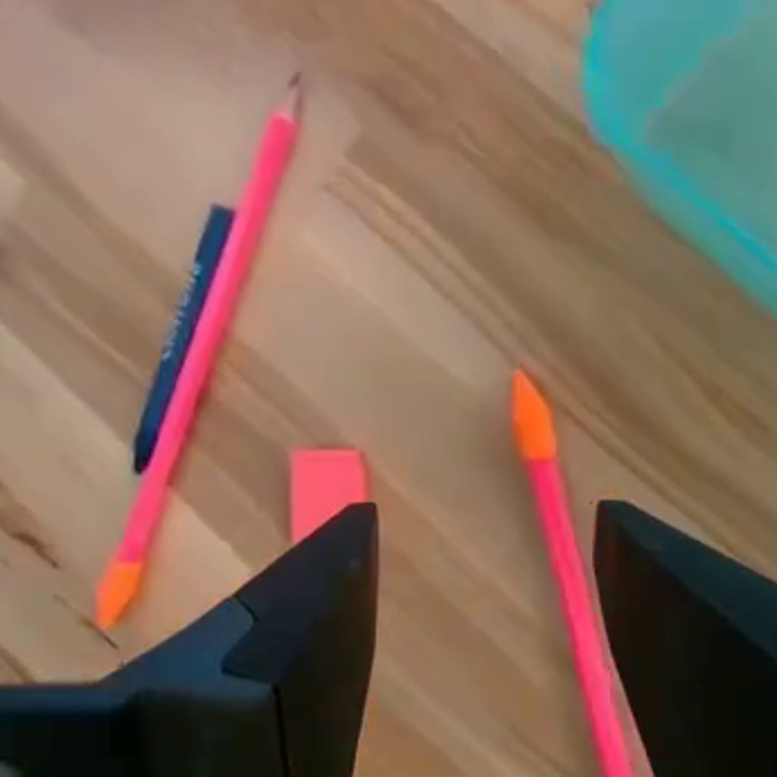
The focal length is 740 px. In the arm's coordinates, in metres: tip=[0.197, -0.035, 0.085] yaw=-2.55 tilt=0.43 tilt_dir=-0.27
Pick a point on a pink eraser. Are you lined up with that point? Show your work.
Pink eraser: pixel (329, 489)
Where the gripper would land: (567, 461)
Offset right in the image ≈ -0.070 m
Offset up in the image ≈ -0.011 m
Image right, in the arm's axes = (cos(yaw), sin(yaw)) = (cos(-2.55), sin(-2.55)) = (-0.830, -0.558)
Image up, in the arm's axes = (-sin(yaw), cos(yaw)) = (0.558, -0.830)
Move = offset right × image right + offset up × image up = -0.070 × (-0.830, -0.558) + (-0.011) × (0.558, -0.830) = (0.052, 0.048) m
New position = tip + move = (0.197, -0.035) + (0.052, 0.048) = (0.249, 0.013) m
Length of the move = √(0.052² + 0.048²) = 0.071 m
Lined up (within 0.02 m)? 0.071 ≥ 0.02, so no
